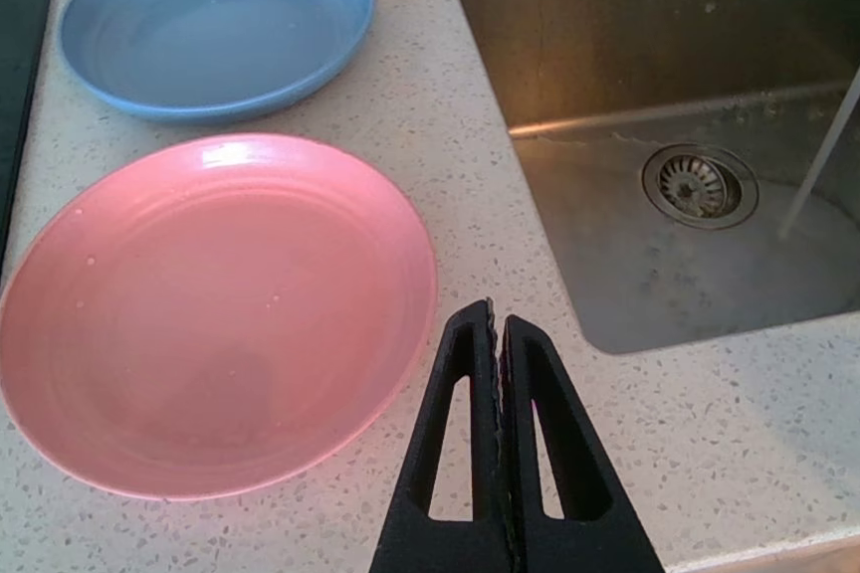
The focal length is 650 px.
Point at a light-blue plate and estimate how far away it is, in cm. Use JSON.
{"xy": [189, 55], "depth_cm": 42.3}
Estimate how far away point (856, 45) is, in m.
0.698
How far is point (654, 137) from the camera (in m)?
0.715
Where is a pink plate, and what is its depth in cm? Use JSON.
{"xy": [215, 320], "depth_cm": 31.4}
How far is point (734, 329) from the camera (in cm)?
58.3
